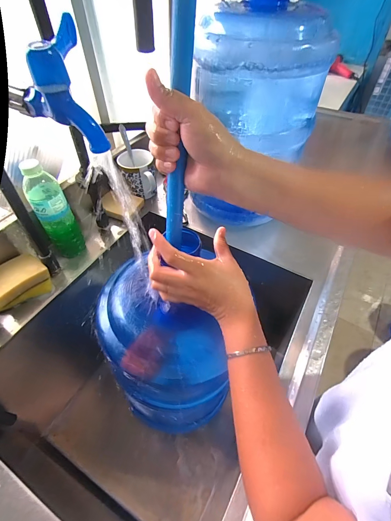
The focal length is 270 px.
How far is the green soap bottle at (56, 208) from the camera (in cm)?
53.2
